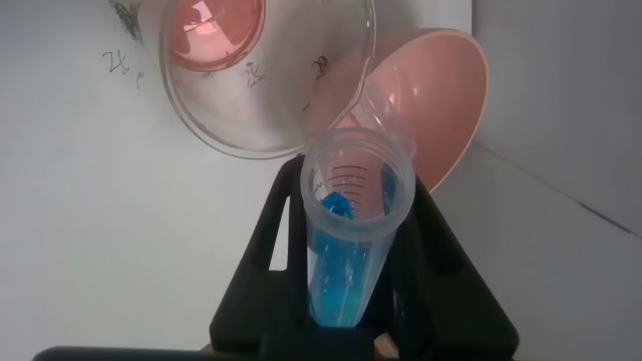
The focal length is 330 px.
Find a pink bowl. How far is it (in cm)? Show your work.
Location: (431, 78)
Opposite edges: (396, 121), (487, 62)
Size in pixels = √((487 − 396)² + (121 − 62)²) = 108 px
Real size ≈ 8.5 cm
Distance = focal length × real size / size in pixels = 330 × 8.5 / 108 = 26.0 cm
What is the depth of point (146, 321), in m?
0.299
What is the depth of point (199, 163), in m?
0.236
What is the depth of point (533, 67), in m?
0.280
